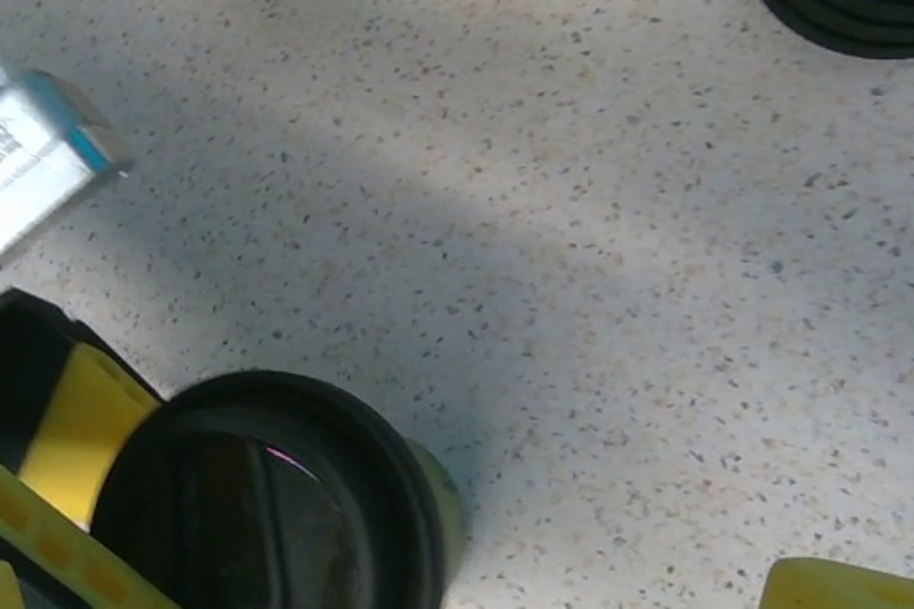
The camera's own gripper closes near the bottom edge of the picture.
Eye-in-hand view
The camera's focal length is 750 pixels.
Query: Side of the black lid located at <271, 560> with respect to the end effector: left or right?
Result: Left
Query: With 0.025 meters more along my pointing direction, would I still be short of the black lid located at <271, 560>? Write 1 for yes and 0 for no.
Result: 1
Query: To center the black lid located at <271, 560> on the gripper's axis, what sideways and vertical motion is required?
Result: Left: 0.024 meters, down: 0.045 meters
